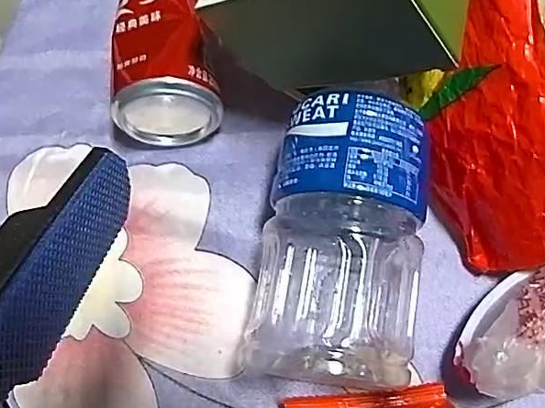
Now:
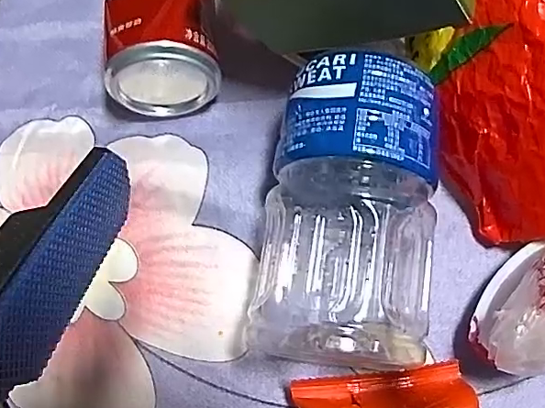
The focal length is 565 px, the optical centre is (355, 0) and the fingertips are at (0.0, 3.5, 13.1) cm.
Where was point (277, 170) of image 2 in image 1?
[274, 201]
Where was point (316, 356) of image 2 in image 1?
[308, 376]
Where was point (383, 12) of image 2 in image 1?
[374, 55]
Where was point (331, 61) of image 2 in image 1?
[325, 101]
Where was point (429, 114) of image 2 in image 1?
[418, 151]
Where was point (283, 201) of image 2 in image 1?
[277, 232]
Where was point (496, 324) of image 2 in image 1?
[478, 350]
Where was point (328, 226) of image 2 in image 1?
[319, 256]
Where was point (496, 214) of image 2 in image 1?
[484, 244]
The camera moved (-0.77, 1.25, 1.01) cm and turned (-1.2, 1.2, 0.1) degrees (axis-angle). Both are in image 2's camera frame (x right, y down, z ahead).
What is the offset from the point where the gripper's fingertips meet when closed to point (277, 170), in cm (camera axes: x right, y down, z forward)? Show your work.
Same point in image 1: (274, 201)
Lens distortion: too large to triangulate
Depth by eye ≈ 20.4 cm
Right of the camera ≈ -2.9 cm
Down from the camera ≈ 6.4 cm
From the fingertips = (right, down, depth) - fingertips = (-2.9, 6.4, 20.4) - (0.0, 3.5, 13.1) = (-2.9, 2.9, 7.3) cm
Between the fingers? no
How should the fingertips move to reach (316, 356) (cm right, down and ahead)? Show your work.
Same point in image 1: (308, 376)
Lens distortion: too large to triangulate
Depth by eye ≈ 16.2 cm
Right of the camera ≈ -1.3 cm
Down from the camera ≈ 11.9 cm
From the fingertips = (right, down, depth) - fingertips = (-1.3, 11.9, 16.2) - (0.0, 3.5, 13.1) = (-1.3, 8.4, 3.1) cm
Between the fingers? no
